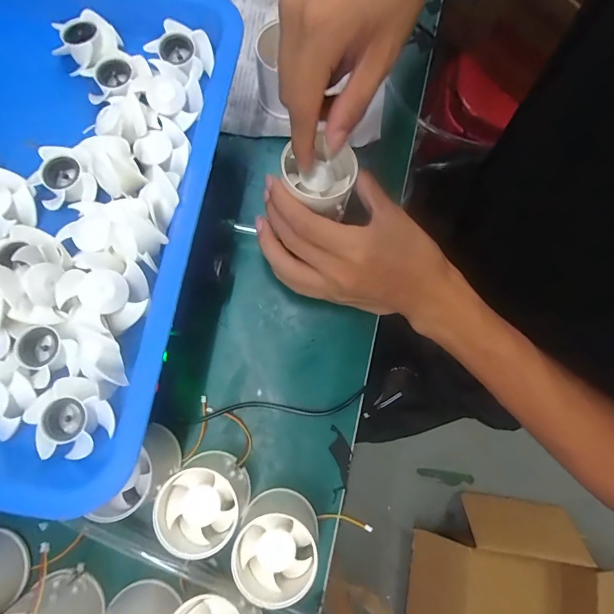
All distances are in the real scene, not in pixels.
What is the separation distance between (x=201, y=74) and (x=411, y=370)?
1.154 ft

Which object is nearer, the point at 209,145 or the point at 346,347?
the point at 209,145

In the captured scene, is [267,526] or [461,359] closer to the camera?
[267,526]

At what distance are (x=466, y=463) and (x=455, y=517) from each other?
133 millimetres

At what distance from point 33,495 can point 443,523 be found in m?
0.994

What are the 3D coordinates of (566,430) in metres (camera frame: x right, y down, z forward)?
(0.196, 0.094, 0.290)

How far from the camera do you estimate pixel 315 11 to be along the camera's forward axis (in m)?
0.188

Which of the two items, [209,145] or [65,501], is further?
[209,145]

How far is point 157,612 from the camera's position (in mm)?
247

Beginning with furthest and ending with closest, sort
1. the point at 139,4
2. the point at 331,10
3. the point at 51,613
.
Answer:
the point at 139,4 > the point at 51,613 > the point at 331,10

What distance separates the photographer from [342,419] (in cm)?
29.6

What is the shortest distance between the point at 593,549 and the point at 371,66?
1137 mm

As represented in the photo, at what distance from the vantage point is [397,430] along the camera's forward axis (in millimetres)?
492

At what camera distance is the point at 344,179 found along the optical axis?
26.9 centimetres

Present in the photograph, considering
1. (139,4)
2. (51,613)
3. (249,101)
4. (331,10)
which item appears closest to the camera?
(331,10)

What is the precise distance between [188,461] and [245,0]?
0.416m

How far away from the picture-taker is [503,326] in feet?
0.955

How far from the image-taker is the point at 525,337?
0.293 metres

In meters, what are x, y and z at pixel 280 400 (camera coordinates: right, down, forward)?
(-0.020, 0.073, 0.299)

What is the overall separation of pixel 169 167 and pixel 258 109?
0.462 ft

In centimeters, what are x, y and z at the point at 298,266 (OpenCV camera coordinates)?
(-0.6, -2.9, 27.4)

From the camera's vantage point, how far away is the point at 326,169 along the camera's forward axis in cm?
26.5

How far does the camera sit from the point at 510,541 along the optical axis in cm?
87.3
